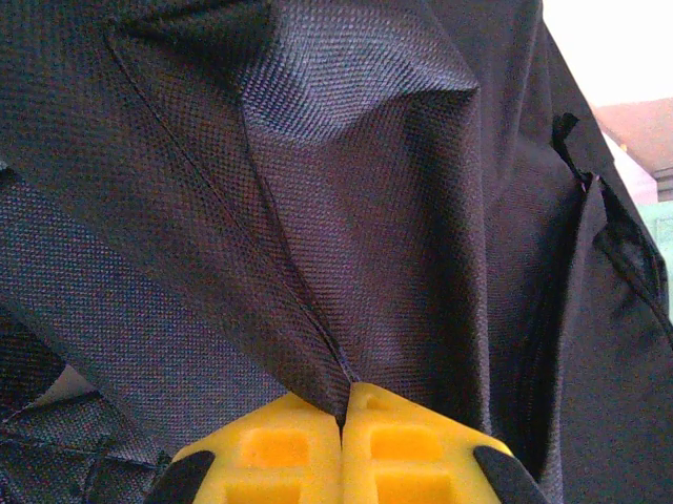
Query: Tell me the distance from the viewpoint to point (188, 109).
A: 7.9 cm
B: 4.1 cm
Result: A: 7.9 cm
Query: distance camera point (323, 371)
A: 4.6 cm
B: 8.0 cm
C: 2.7 cm
Result: B: 8.0 cm
Query: Say the depth of point (155, 293).
A: 15.4 cm
B: 9.0 cm
Result: B: 9.0 cm
Query: Tell me the distance between the camera and point (65, 264).
A: 8.5 cm
B: 13.1 cm
Result: A: 8.5 cm
Query: Depth estimate for point (137, 410), please.
A: 4.4 cm
B: 41.3 cm
C: 19.5 cm
D: 9.2 cm
Result: D: 9.2 cm
Query: Straight-line distance, point (294, 118) to point (155, 293)?
A: 10.8 cm
B: 4.9 cm
Result: B: 4.9 cm
Query: Guess how far point (294, 118) is from the lens.
A: 27.7 cm
B: 9.1 cm
C: 15.9 cm
Result: B: 9.1 cm
Query: What's the depth of point (263, 176) in this frame?
A: 2.0 cm
B: 8.7 cm
C: 4.2 cm
D: 1.0 cm
Result: B: 8.7 cm
